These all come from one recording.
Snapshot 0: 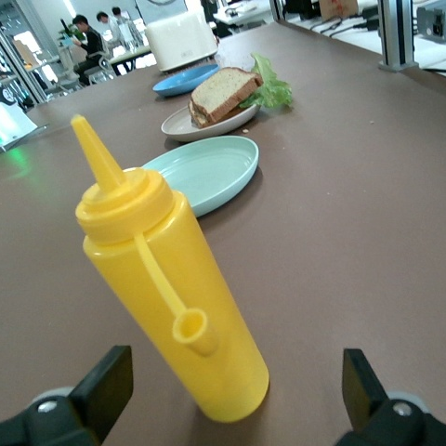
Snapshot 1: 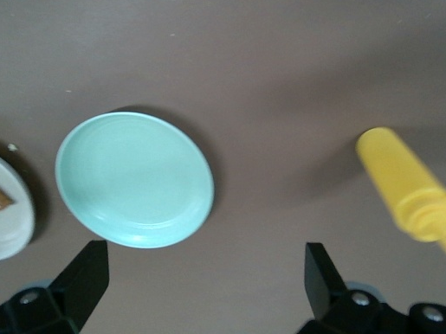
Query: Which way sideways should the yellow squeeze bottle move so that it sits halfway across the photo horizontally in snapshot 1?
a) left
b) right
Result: a
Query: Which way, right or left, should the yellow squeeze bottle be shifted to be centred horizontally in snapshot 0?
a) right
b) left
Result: a
